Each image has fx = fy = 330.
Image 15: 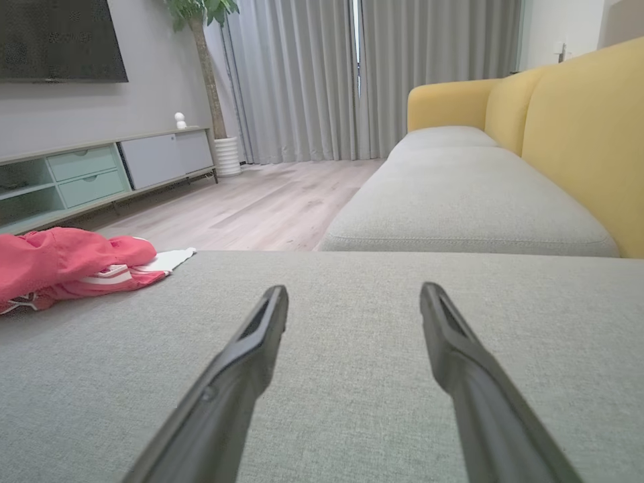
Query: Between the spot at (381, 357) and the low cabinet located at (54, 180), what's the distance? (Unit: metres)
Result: 2.28 meters or so.
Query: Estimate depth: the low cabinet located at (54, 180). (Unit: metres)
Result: 1.91 meters.
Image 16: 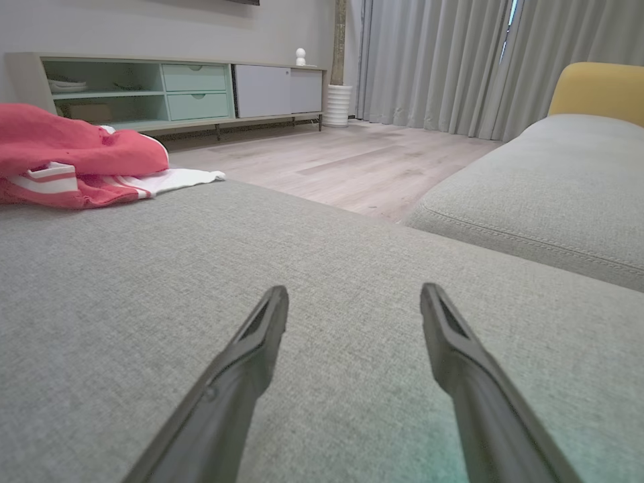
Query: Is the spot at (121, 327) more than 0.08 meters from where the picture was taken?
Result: Yes.
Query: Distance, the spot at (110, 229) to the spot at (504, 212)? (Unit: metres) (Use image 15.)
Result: About 2.26 meters.
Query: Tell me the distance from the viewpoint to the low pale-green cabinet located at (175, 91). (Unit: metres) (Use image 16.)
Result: It's about 1.98 meters away.
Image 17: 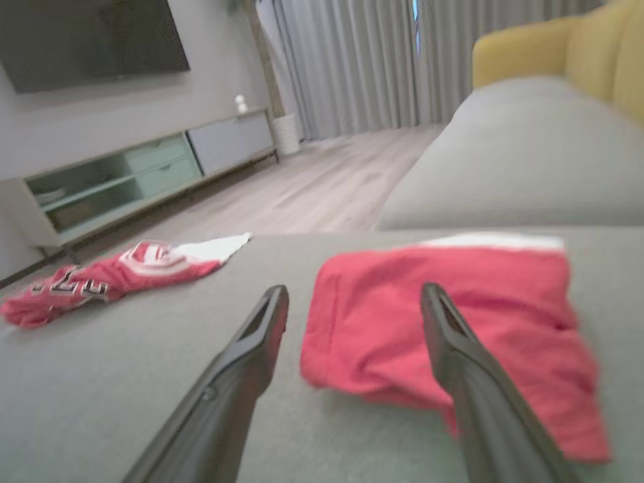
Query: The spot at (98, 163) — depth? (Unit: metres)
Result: The spot at (98, 163) sits about 2.12 meters away.
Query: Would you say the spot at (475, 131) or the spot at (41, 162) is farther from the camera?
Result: The spot at (41, 162) is deeper.
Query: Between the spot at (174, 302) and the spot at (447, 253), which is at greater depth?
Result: That would be the spot at (174, 302).
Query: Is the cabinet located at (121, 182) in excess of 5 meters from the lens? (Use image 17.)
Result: No.
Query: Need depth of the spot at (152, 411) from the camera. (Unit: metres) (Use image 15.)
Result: Close to 0.24 meters.
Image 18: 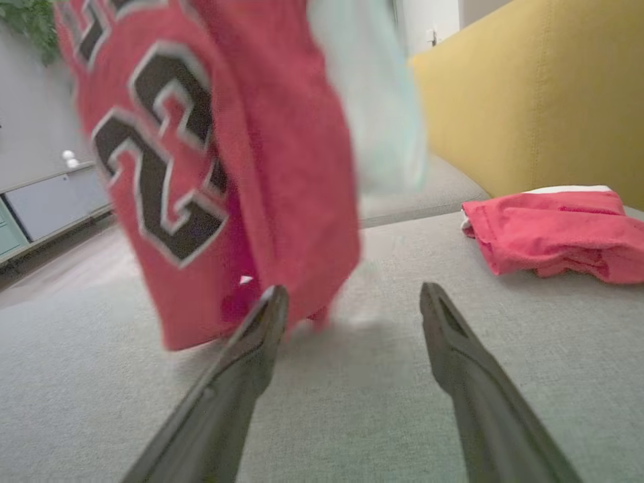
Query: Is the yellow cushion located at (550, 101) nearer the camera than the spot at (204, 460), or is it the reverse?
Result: The spot at (204, 460) is closer to the camera.
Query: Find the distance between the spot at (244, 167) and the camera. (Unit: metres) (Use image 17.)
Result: The depth is 3.46 meters.
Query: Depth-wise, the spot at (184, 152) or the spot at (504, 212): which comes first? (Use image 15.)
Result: The spot at (504, 212).
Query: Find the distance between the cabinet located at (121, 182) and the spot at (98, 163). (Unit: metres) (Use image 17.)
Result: ~0.22 meters
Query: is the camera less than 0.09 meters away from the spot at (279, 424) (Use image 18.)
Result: No.
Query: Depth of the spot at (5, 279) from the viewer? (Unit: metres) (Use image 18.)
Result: Looks like 2.11 meters.
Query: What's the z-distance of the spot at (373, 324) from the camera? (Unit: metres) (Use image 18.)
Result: Depth: 0.27 meters.
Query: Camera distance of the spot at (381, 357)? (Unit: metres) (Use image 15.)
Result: Somewhere near 0.25 meters.
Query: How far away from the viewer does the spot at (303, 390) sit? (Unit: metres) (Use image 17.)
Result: Estimated at 0.22 meters.
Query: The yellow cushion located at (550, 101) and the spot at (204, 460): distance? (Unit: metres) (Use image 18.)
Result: It comes to 0.67 meters.
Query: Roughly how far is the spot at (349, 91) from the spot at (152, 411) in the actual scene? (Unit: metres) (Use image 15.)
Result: Around 3.83 meters.
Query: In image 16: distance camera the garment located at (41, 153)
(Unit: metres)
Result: Close to 0.25 meters.
